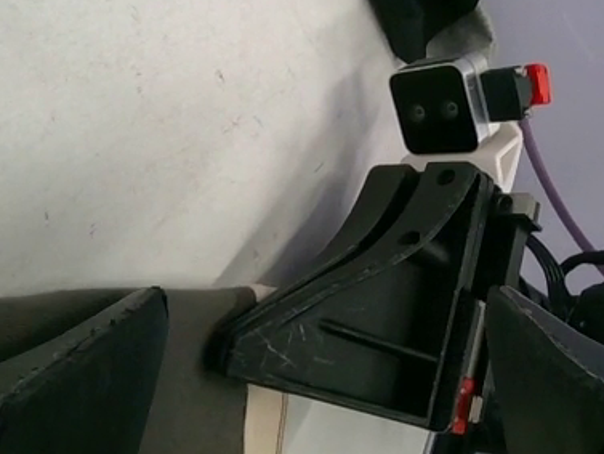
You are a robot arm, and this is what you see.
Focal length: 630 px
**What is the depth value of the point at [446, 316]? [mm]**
Approximately 222 mm.

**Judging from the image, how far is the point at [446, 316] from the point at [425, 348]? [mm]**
The distance is about 14 mm.

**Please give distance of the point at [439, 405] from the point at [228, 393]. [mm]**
Approximately 72 mm.

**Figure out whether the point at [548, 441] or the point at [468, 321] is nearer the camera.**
That would be the point at [548, 441].

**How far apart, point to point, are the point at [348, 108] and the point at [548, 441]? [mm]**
I get 219 mm.

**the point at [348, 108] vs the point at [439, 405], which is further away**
The point at [348, 108] is further away.

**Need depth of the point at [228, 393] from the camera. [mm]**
About 204 mm from the camera.

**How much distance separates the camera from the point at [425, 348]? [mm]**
222 mm, roughly.

